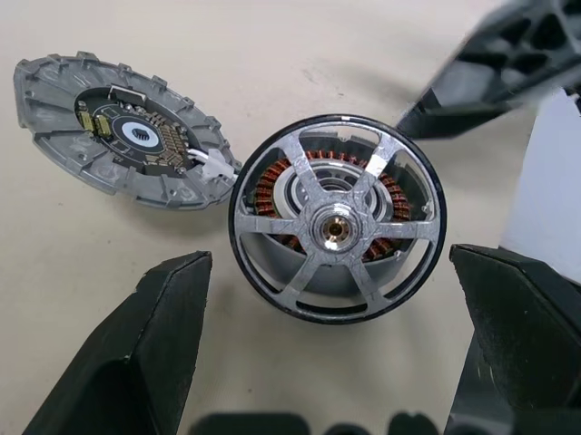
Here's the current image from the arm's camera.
Question: distance the spot at 56,73 and the spot at 437,198
I need it in m.
Answer: Somewhere around 0.130 m.

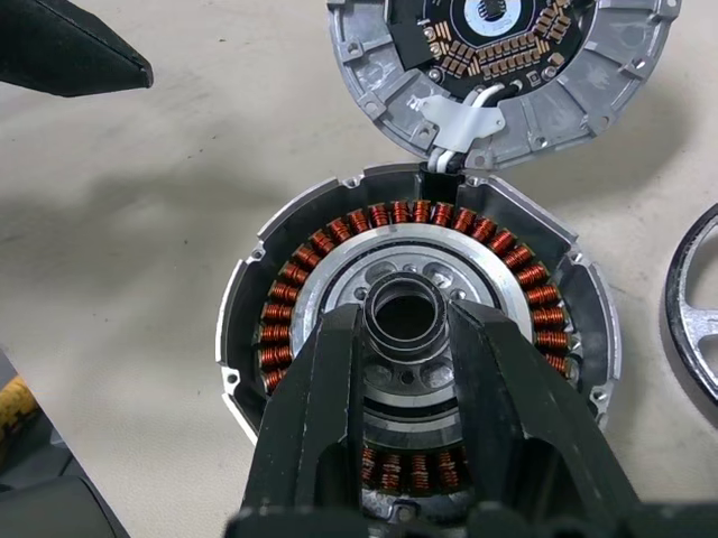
Question: distance the spot at 636,25 and the spot at 319,410
I need it in m.
Answer: Somewhere around 0.130 m.

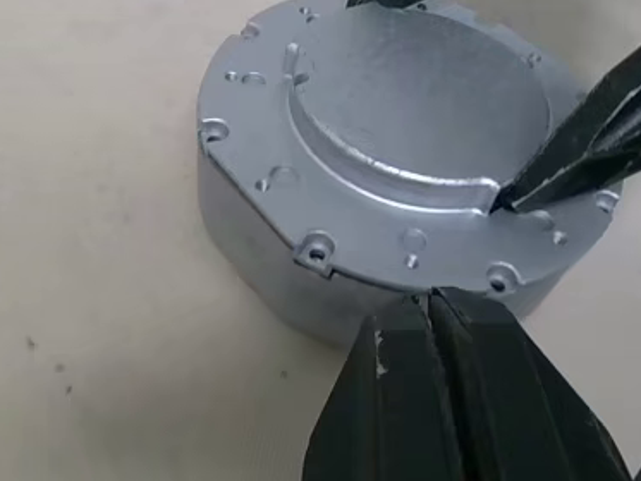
Question: distance the spot at 172,188 and the spot at 217,194
I need it in m.
Answer: Somewhere around 0.026 m.

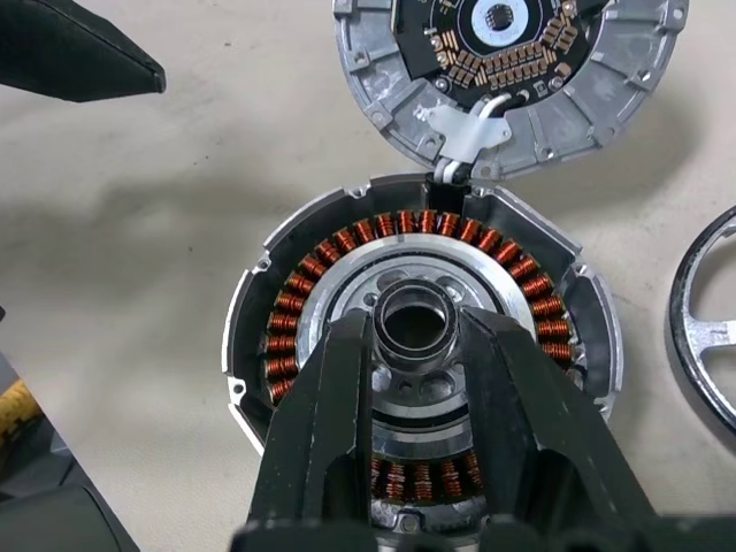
Question: distance the spot at 393,121 and the spot at 201,299
I need it in m.
Answer: Somewhere around 0.087 m.

